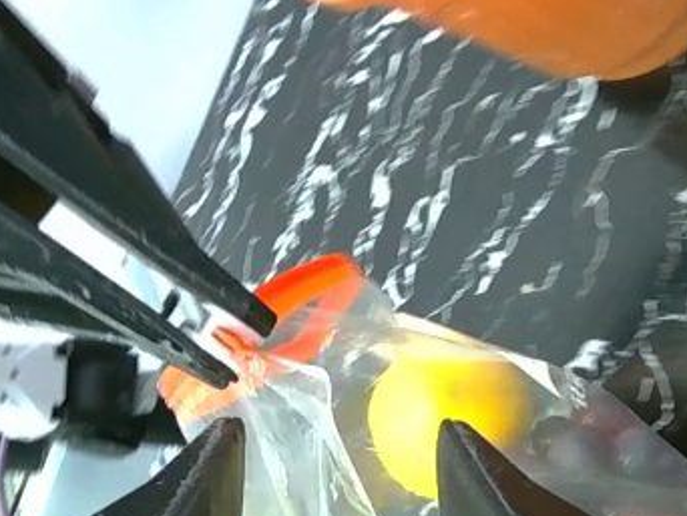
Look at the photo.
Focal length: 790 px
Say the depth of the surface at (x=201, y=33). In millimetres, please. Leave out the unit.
814
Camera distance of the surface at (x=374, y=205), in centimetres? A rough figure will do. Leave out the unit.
55
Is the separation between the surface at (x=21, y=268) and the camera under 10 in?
yes
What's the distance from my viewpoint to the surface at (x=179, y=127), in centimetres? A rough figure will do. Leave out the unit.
86
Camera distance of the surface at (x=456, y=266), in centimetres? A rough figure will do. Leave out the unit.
47
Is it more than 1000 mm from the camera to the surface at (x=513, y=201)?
no
